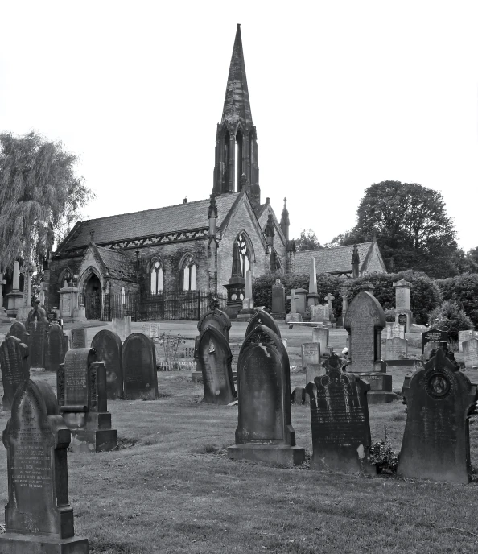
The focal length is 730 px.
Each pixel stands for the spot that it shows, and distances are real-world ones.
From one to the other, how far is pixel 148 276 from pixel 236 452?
4077cm

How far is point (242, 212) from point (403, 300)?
60.1 feet

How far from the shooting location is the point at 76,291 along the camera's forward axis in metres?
39.0

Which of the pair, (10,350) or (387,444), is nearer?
(387,444)

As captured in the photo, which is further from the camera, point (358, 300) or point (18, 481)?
point (358, 300)

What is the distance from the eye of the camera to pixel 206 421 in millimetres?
12664

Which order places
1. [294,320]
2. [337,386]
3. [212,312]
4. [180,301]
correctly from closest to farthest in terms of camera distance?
[337,386]
[212,312]
[294,320]
[180,301]

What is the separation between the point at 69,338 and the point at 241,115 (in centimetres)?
3836

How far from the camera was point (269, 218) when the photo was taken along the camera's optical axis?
54781 millimetres

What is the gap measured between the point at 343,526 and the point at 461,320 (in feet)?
75.4

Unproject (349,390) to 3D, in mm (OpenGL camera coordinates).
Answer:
(1372, -1412, -9078)

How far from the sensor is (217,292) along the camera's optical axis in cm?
4706

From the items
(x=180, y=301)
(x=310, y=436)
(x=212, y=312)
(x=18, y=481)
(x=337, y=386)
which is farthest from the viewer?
(x=180, y=301)

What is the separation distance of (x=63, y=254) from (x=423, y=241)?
33.8m

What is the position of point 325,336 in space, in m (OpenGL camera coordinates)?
(2.54, -1.76, -21.52)

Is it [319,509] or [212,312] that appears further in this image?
[212,312]

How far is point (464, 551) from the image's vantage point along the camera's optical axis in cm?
631

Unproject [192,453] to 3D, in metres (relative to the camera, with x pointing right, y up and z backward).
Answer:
(-0.63, -2.40, -9.94)

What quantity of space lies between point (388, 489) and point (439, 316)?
20793mm

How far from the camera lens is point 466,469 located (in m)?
8.38

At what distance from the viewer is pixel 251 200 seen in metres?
59.2

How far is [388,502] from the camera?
7.59 m

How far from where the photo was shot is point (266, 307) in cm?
4794
